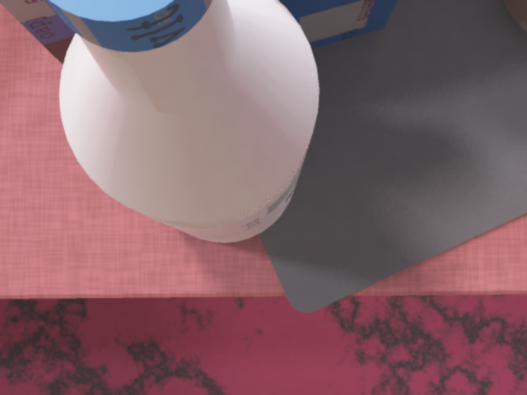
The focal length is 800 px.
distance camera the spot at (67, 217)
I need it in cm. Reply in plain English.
From the look of it, the spot at (67, 217) is 42.0 centimetres from the camera.
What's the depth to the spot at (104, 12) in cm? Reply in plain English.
In camera coordinates, the spot at (104, 12) has a depth of 11.9 centimetres.
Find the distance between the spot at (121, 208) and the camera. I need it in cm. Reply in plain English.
Looking through the camera, the spot at (121, 208) is about 42.0 centimetres away.
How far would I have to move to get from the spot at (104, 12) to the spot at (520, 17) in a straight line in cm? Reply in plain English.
In the real scene, the spot at (104, 12) and the spot at (520, 17) are separated by 34.0 centimetres, point to point.
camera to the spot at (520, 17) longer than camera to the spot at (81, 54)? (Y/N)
Y
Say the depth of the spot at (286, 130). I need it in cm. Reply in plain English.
From where the picture was taken, the spot at (286, 130) is about 21.8 centimetres away.
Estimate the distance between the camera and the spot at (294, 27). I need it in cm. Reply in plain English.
Measured from the camera, the spot at (294, 27) is 22.9 centimetres away.
